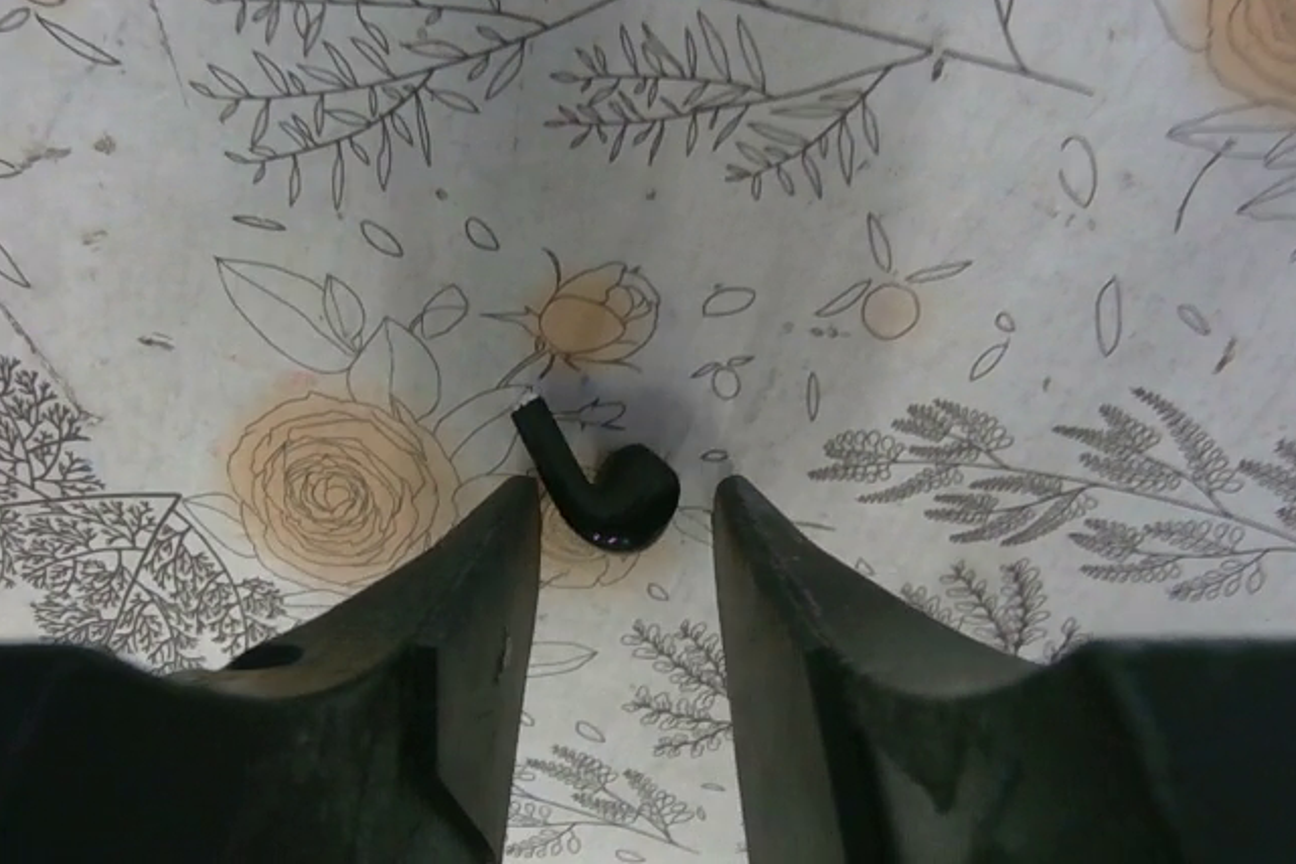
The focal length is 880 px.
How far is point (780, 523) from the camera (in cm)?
11.7
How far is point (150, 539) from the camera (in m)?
0.158
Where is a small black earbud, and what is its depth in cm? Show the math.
Pixel: (618, 510)
Opposite edges: (530, 454), (671, 520)
Size in the image = sqrt((671 - 530)**2 + (520 - 454)**2) = 156 px
Actual size ~ 2.6 cm
Depth = focal length * actual size / size in the image = 880 * 2.6 / 156 = 14.7 cm
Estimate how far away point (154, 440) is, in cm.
15.0
